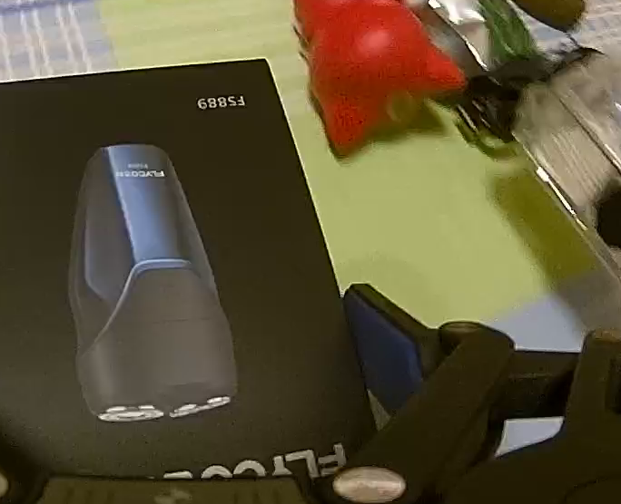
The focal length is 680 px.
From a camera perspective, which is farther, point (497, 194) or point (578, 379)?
point (497, 194)

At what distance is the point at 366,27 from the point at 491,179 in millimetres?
80

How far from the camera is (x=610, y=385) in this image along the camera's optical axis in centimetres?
8.5

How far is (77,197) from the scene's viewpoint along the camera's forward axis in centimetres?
13.2

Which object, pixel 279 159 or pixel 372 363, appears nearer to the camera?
pixel 372 363

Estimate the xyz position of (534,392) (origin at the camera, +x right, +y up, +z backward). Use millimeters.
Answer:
(32, -21, -92)

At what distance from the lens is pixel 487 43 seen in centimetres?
24.2

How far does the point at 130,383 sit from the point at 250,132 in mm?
61

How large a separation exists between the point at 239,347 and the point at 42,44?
6.39 inches

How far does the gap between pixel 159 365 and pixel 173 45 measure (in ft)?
0.524

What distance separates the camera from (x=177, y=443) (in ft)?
0.380

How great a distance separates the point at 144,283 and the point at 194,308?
0.034 ft

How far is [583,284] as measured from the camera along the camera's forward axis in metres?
0.247

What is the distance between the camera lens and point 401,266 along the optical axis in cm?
22.8

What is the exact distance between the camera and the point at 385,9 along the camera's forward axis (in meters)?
0.224

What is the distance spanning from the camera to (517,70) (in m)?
0.239

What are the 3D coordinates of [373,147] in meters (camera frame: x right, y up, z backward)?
(0.024, 0.038, -0.248)

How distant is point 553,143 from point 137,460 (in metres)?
0.149

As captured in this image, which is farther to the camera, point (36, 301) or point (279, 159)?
point (279, 159)

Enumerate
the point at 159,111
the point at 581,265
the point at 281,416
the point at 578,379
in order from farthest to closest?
the point at 581,265 → the point at 159,111 → the point at 281,416 → the point at 578,379

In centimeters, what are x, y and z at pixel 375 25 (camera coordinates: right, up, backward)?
(2.4, 7.5, -22.0)

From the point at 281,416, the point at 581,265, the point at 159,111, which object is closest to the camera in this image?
the point at 281,416

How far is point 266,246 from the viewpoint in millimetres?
134
